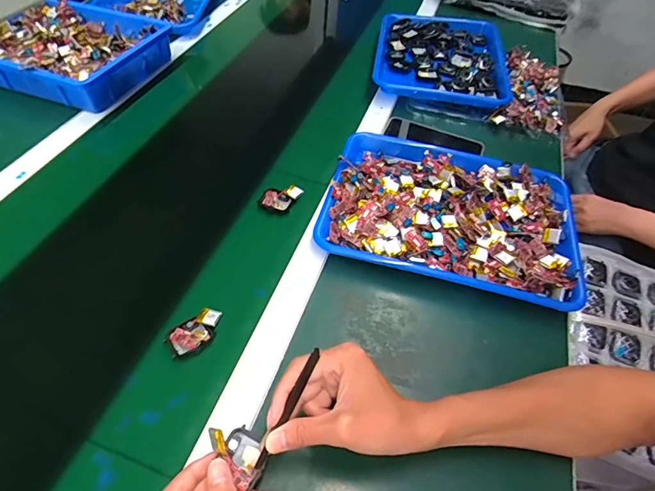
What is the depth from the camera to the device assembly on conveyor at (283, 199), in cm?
58.8
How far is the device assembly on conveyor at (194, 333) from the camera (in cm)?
44.9
